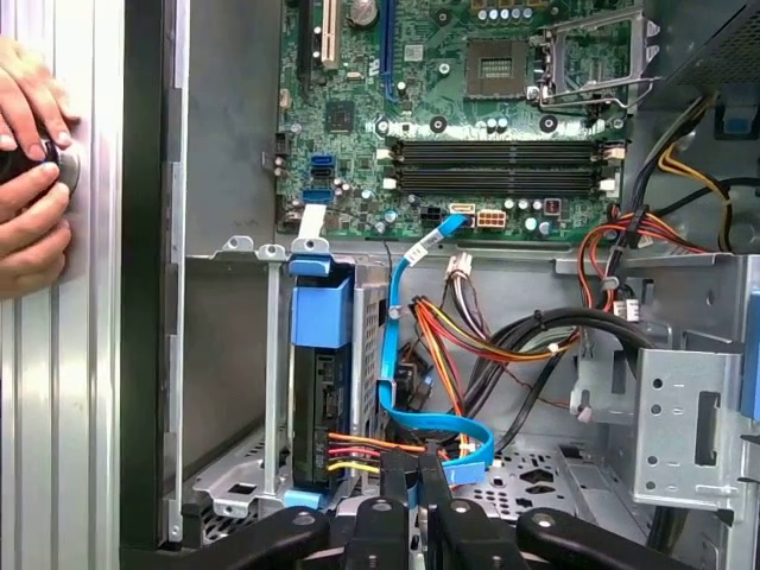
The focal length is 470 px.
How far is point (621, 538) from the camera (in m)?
0.097
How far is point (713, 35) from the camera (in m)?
0.223
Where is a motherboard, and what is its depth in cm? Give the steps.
Location: (416, 121)
Edges: (279, 122), (626, 122)
Size in pixels = 626 - 279 = 347 px
Actual size ≈ 24.4 cm
Depth = focal length · actual size / size in pixels = 470 · 24.4 / 347 = 33.0 cm
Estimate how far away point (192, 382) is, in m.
0.258
